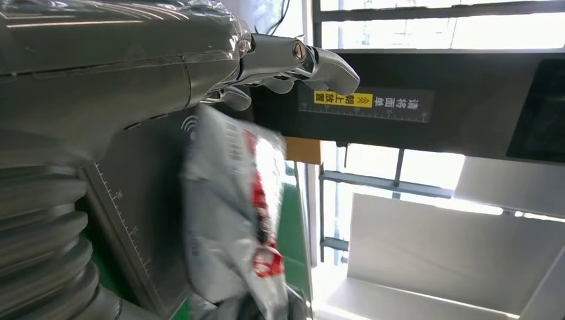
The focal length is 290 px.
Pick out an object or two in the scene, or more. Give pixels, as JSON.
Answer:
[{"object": "package", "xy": [232, 220]}]

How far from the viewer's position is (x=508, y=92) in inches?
13.63

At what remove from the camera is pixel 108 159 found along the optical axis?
0.26 m

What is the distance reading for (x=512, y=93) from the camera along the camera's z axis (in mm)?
345

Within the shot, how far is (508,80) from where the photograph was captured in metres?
0.34
